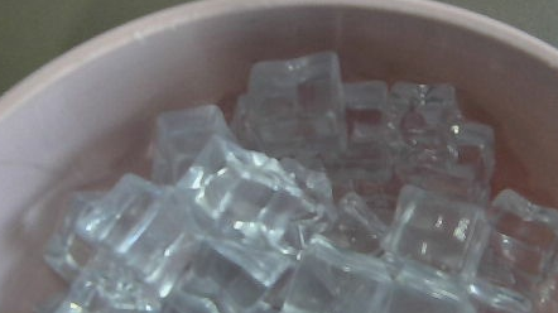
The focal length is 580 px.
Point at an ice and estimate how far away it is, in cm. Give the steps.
Location: (439, 231)
Edges: (395, 217), (484, 246)
Size in the image = sqrt((484 - 395)**2 + (246 - 217)**2) = 94 px
Real size ~ 2.8 cm
Depth = focal length * real size / size in the image = 580 * 2.8 / 94 = 17.3 cm
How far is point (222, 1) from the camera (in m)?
0.112
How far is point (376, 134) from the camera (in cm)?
17.1
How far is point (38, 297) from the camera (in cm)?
17.3
